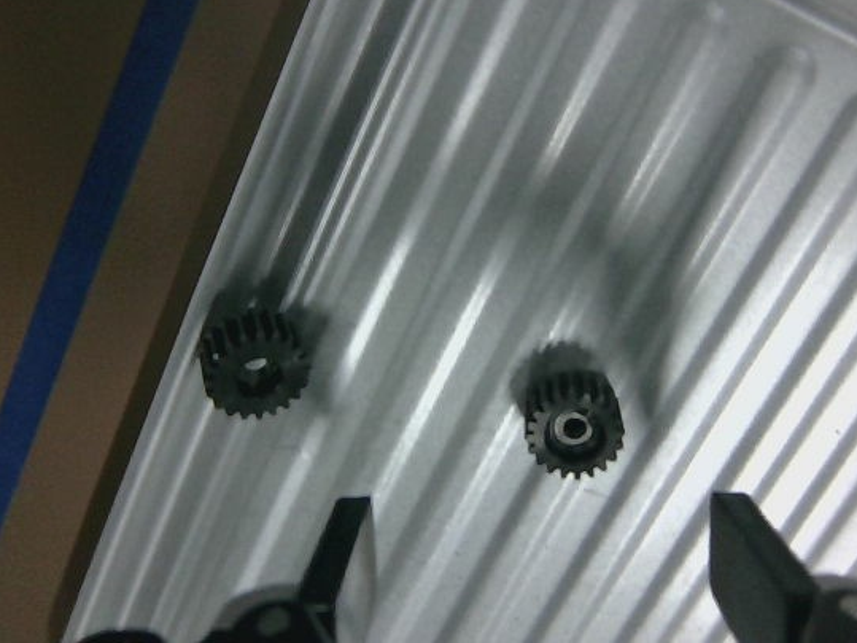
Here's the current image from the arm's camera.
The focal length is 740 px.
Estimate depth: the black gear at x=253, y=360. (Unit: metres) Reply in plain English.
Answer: The z-distance from the camera to the black gear at x=253, y=360 is 0.156 m.
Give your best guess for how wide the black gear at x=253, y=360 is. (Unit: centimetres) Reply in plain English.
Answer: To grasp the black gear at x=253, y=360, the gripper must open about 2.1 cm.
